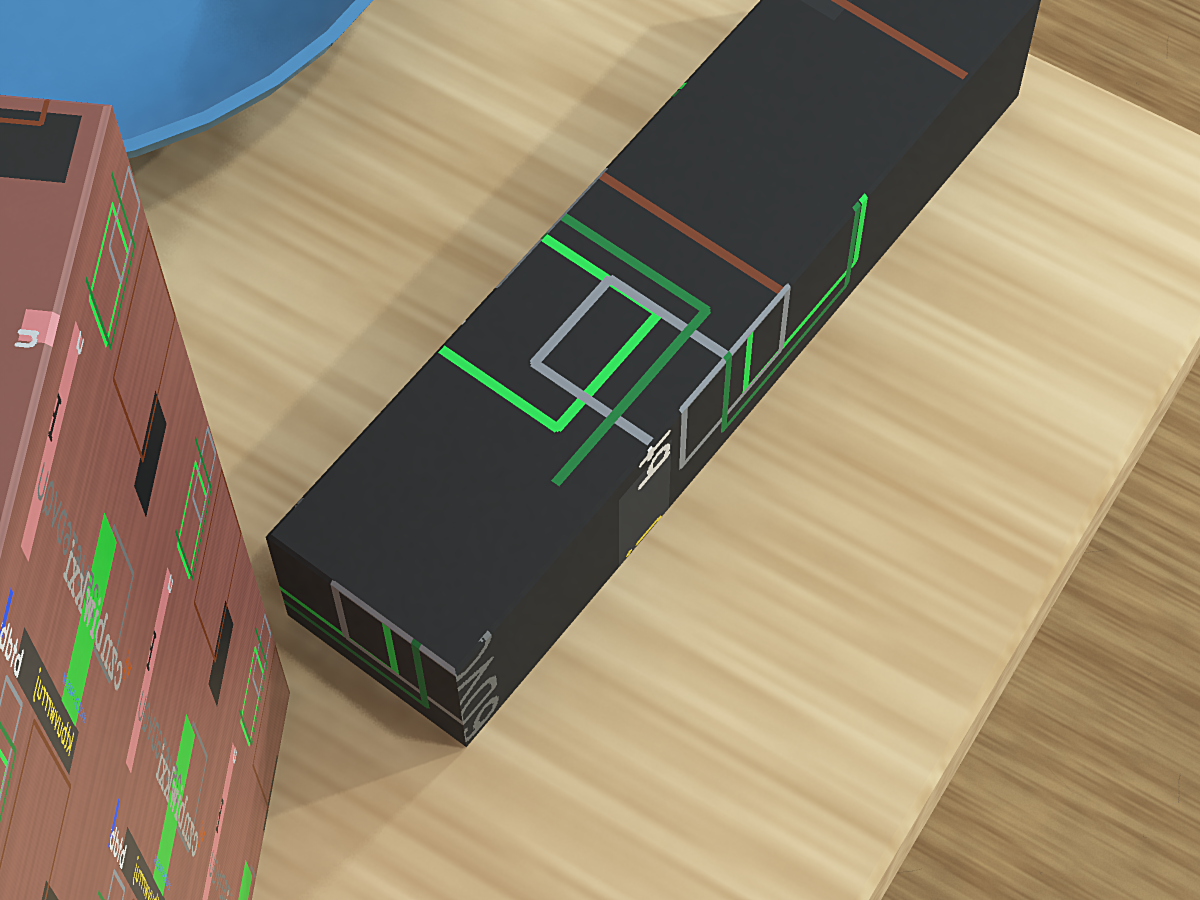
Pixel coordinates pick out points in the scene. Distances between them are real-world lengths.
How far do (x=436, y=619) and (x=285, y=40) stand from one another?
152mm

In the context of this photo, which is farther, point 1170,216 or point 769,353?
point 1170,216

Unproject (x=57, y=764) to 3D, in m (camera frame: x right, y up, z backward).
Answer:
(-0.070, -0.041, -0.329)

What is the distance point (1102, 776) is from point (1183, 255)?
965 mm

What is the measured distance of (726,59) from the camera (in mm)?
523

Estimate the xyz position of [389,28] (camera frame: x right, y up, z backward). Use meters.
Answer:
(-0.047, 0.095, -0.574)

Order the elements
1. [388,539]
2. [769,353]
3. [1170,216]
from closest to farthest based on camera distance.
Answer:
[388,539] < [769,353] < [1170,216]

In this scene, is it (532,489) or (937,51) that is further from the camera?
(937,51)

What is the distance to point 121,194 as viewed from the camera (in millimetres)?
333

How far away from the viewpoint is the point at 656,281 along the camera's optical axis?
499 millimetres

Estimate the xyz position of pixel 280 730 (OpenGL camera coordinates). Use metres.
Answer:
(-0.062, -0.054, -0.492)

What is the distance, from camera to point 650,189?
1.669 feet

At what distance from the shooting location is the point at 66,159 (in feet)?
1.05

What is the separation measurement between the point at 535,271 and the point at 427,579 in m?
0.07

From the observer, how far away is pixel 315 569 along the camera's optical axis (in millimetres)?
471

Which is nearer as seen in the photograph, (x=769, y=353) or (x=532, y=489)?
(x=532, y=489)

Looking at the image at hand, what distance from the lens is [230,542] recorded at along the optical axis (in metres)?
0.43

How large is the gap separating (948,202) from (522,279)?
0.11m

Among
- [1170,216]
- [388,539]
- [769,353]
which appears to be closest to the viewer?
[388,539]

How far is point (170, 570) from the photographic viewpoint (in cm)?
38.4

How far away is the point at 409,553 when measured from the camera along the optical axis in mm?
472

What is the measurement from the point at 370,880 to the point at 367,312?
0.409 ft

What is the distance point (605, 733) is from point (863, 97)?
13.9 cm
